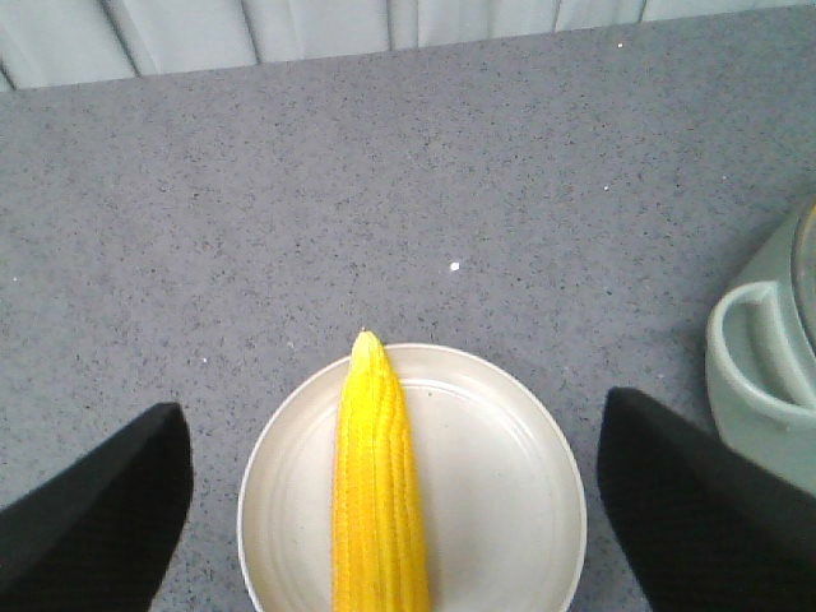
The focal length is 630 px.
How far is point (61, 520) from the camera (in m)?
0.08
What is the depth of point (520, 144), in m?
0.54
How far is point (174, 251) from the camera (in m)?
0.51
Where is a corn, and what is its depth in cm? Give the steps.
Pixel: (378, 538)
Edges: (335, 472), (415, 470)
Size in pixels = sqrt((415 - 335)^2 + (472 - 470)^2) = 80 px
Physical size ≈ 4.5 cm
Depth = focal length * physical size / size in pixels = 630 * 4.5 / 80 = 35.4 cm
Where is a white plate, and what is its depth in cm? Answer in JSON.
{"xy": [500, 478], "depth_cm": 38.6}
